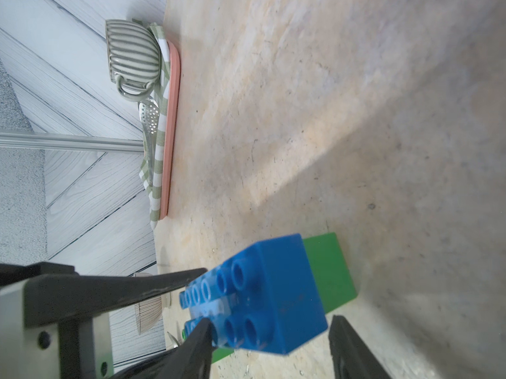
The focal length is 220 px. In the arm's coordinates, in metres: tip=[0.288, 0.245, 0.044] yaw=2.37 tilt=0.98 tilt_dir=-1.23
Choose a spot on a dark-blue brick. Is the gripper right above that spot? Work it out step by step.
Dark-blue brick: pixel (277, 292)
Spot straight below the gripper: (276, 320)
Gap right in the picture ≈ 0.019 m
Gap up in the picture ≈ 0.024 m
Picture right, in the arm's axes = (cos(yaw), sin(yaw)) = (cos(2.37), sin(2.37)) = (-0.717, 0.697)
Picture up, in the arm's axes = (-sin(yaw), cos(yaw)) = (-0.697, -0.717)
Move = gap right × picture right + gap up × picture up = 0.019 × (-0.717, 0.697) + 0.024 × (-0.697, -0.717) = (-0.030, -0.004) m
Target = tip + move = (0.288, 0.245) + (-0.030, -0.004) = (0.258, 0.241) m
Distance to move = √((-0.030)² + (-0.004)²) = 0.030 m
Lined up (within 0.02 m)? 0.030 ≥ 0.02, so no
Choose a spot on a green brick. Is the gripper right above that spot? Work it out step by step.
Green brick: pixel (331, 269)
Spot straight below the gripper: (276, 320)
Gap right in the picture ≈ 0.008 m
Gap up in the picture ≈ 0.018 m
Picture right, in the arm's axes = (cos(yaw), sin(yaw)) = (cos(2.37), sin(2.37)) = (-0.717, 0.697)
Picture up, in the arm's axes = (-sin(yaw), cos(yaw)) = (-0.697, -0.717)
Move = gap right × picture right + gap up × picture up = 0.008 × (-0.717, 0.697) + 0.018 × (-0.697, -0.717) = (-0.018, -0.007) m
Target = tip + move = (0.288, 0.245) + (-0.018, -0.007) = (0.270, 0.238) m
Distance to move = √((-0.018)² + (-0.007)²) = 0.019 m
Lined up (within 0.02 m)? 0.019 < 0.02, so yes
